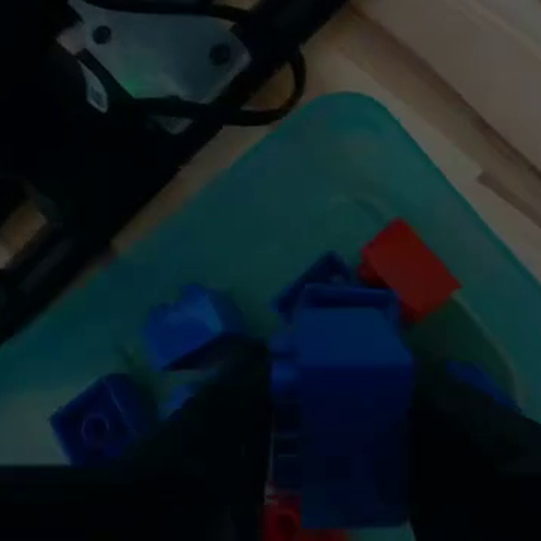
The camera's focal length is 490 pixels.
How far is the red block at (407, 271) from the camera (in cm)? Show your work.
True size ≈ 3.2 cm
Endpoints: (374, 238), (441, 305)
Size in pixels = √((441 - 374)² + (305 - 238)²) = 95 px
Depth = focal length × true size / size in pixels = 490 × 3.2 / 95 = 16.5 cm
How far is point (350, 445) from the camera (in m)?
0.080
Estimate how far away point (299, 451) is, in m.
0.081
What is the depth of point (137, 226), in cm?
22.8
